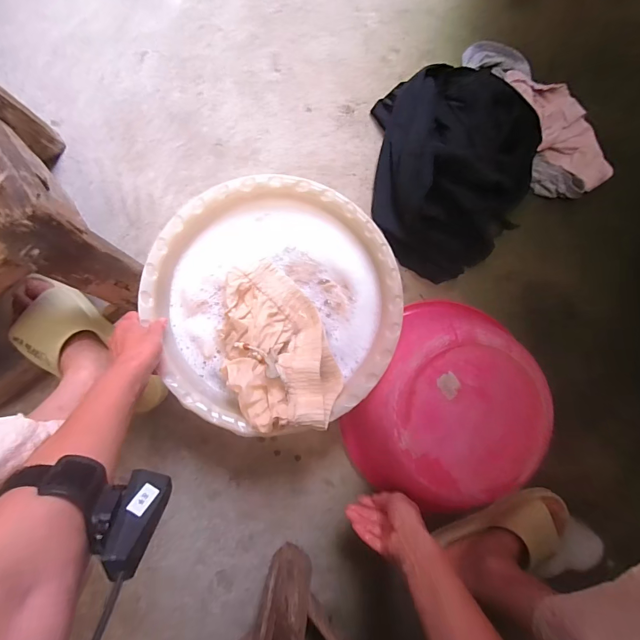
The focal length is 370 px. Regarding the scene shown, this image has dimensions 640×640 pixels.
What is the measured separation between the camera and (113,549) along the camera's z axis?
0.254 m

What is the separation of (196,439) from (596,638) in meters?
0.545

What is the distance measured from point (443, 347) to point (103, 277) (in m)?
0.453

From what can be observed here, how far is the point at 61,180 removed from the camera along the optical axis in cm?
63.0

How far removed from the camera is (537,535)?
59.5cm

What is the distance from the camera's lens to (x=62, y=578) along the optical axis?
22.8cm

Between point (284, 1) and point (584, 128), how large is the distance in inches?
23.85

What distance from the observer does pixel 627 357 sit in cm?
64.4

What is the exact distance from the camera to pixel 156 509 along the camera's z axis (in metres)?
0.286

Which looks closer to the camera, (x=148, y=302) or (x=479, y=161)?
(x=148, y=302)

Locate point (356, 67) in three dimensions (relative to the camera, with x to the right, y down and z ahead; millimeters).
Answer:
(69, -475, 694)

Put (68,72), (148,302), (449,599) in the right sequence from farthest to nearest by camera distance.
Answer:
1. (68,72)
2. (148,302)
3. (449,599)

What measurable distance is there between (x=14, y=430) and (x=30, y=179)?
0.814 feet

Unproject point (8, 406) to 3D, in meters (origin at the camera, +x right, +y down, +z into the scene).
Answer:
(-0.448, 0.124, 0.532)

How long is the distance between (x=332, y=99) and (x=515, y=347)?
54.2cm

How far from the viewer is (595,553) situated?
0.641 metres

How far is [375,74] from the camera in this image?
0.694 metres

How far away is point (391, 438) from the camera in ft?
1.672

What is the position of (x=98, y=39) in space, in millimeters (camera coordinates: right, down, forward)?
(-397, -502, 663)

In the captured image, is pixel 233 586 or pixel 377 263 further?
pixel 233 586

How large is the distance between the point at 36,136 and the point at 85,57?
19.9 centimetres

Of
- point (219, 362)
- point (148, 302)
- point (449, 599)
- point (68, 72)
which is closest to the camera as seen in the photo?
point (449, 599)

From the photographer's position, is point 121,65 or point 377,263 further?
point 121,65
